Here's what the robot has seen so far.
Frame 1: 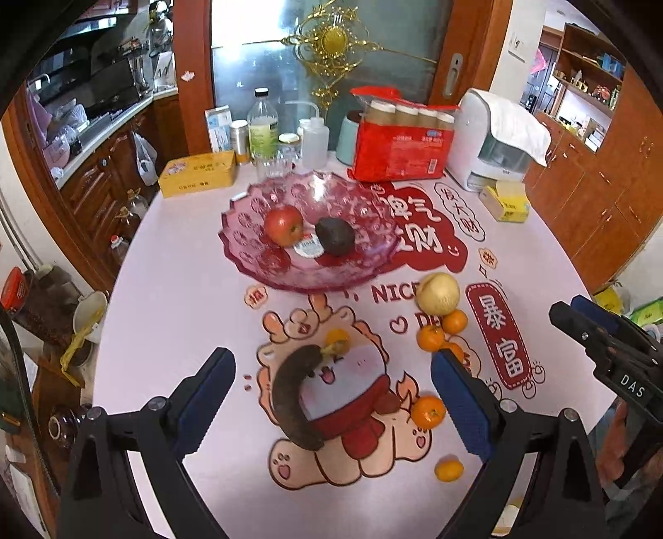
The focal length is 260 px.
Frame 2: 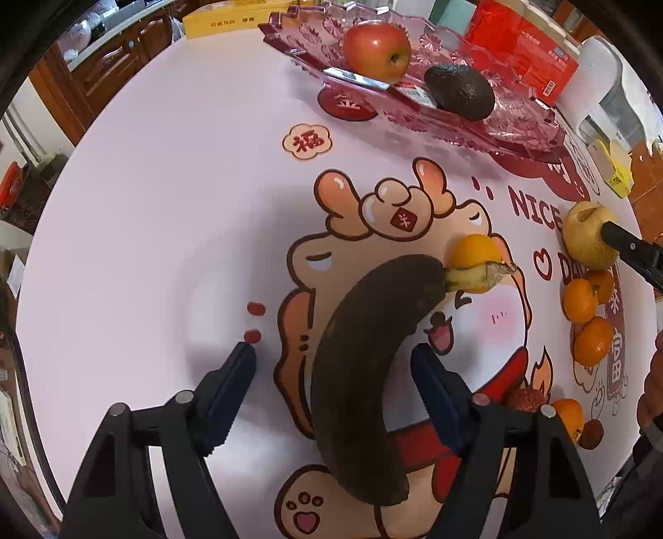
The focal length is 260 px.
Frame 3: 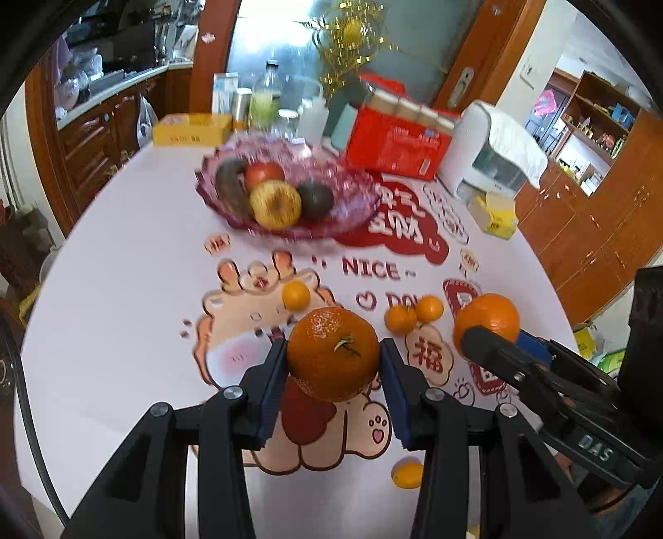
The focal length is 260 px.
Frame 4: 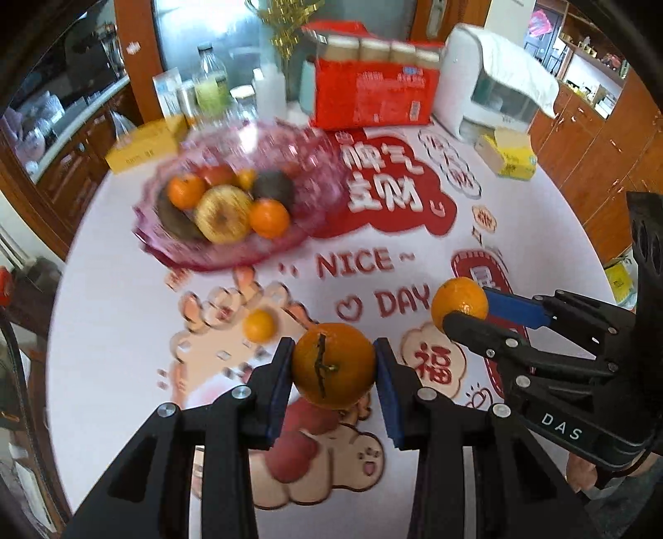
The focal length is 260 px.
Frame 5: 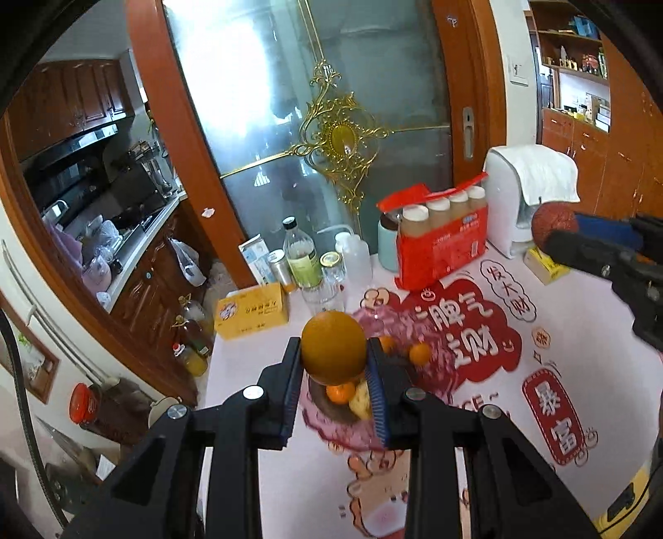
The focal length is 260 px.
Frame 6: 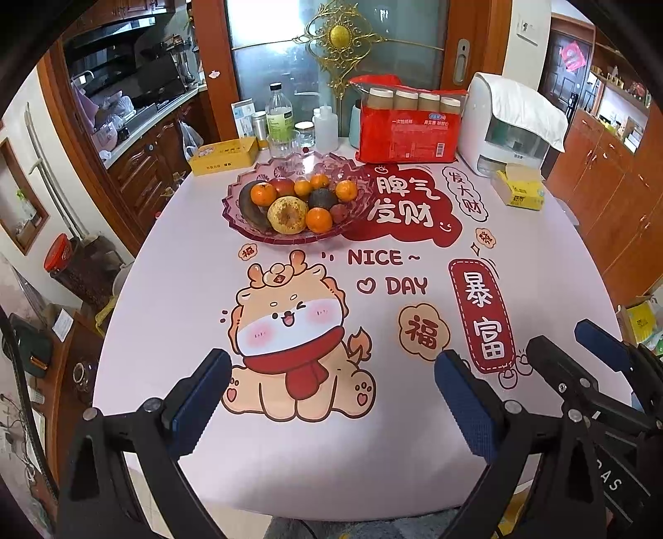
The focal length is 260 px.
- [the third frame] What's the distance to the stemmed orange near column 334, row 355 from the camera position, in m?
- Approximately 0.107m.
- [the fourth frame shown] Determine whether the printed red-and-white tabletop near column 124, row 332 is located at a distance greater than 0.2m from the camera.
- yes
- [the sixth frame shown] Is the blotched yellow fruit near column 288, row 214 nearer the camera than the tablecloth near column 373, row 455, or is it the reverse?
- The tablecloth, I think.
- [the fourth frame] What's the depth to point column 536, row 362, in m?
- Roughly 0.085m from the viewpoint.
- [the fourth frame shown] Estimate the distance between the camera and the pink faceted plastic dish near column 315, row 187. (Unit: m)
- It's roughly 0.313m from the lens.
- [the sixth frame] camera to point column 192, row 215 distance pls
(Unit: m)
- The camera is 0.504m from point column 192, row 215.
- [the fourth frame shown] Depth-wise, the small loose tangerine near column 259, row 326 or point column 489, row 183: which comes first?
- That would be the small loose tangerine near column 259, row 326.
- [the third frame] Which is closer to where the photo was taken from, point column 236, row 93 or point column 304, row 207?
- That would be point column 304, row 207.
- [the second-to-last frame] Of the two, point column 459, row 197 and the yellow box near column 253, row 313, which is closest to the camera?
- Closer: point column 459, row 197
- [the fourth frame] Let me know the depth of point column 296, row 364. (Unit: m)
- Its depth is about 0.101m.
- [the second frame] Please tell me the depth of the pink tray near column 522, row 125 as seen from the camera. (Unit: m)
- It's 0.152m away.
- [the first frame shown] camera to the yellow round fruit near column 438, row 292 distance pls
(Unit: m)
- About 0.327m from the camera.
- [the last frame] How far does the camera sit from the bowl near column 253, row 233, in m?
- 0.386m.
